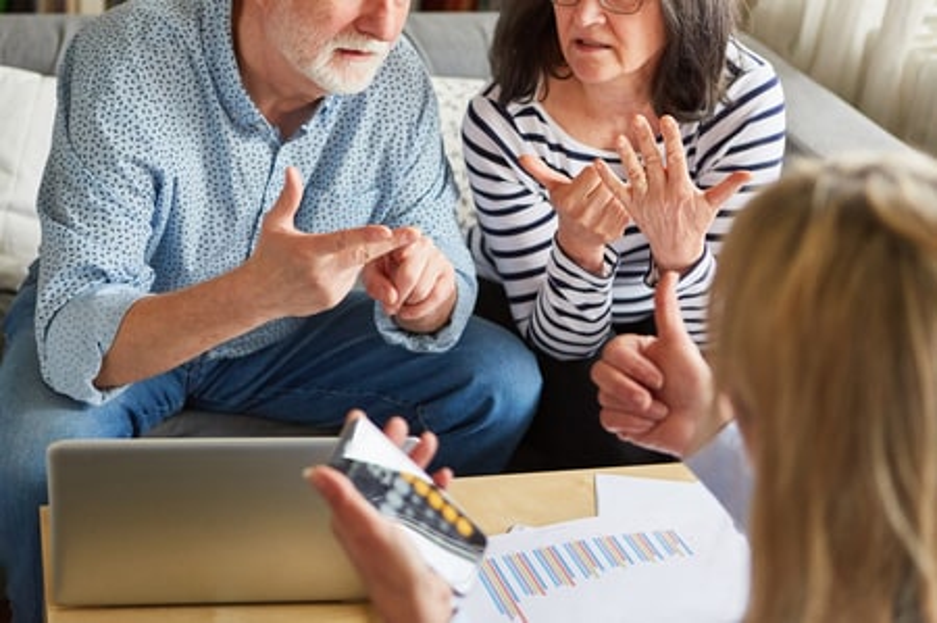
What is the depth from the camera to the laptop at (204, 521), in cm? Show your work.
Edges: (51, 590), (362, 584)
Physical size across the line of sight ~ 33.1 cm
Size in pixels = sqrt((362 - 51)**2 + (590 - 584)**2) = 311 px
Focal length ~ 2030 px
Distance from the camera = focal length * physical size / size in pixels = 2030 * 33.1 / 311 = 216.1 cm
